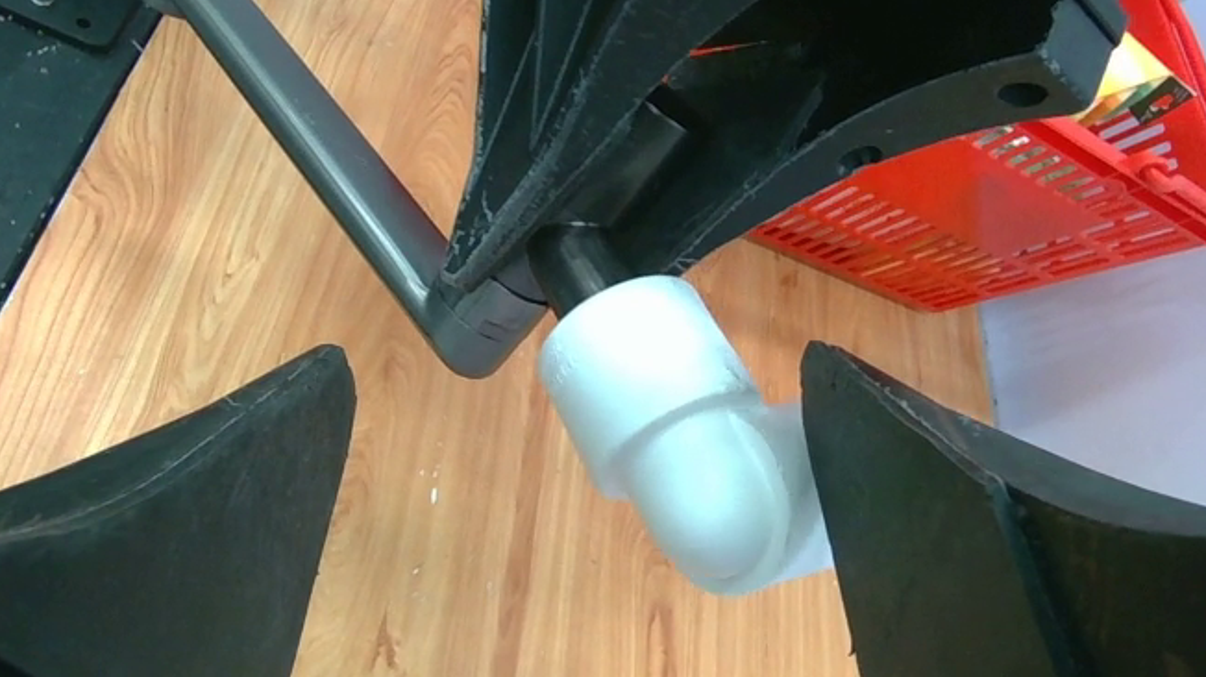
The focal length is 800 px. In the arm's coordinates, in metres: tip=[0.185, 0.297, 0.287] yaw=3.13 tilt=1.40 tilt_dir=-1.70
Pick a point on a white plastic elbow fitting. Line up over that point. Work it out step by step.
White plastic elbow fitting: pixel (687, 446)
Spot straight below the gripper: (231, 560)
Offset right in the picture ≈ 0.018 m
Offset up in the picture ≈ -0.016 m (measured in the arm's xy plane; from this camera angle, the point appears above the landing spot)
Picture right, in the arm's axes = (cos(yaw), sin(yaw)) = (cos(3.13), sin(3.13)) = (-1.000, 0.012)
Picture up, in the arm's axes = (-sin(yaw), cos(yaw)) = (-0.012, -1.000)
Move = offset right × picture right + offset up × picture up = 0.018 × (-1.000, 0.012) + (-0.016) × (-0.012, -1.000) = (-0.018, 0.016) m
Target = tip + move = (0.185, 0.297) + (-0.018, 0.016) = (0.167, 0.313) m
Distance to move = √((-0.018)² + 0.016²) = 0.024 m
Lined up to begin with (within 0.02 m)? 0.024 ≥ 0.02, so no
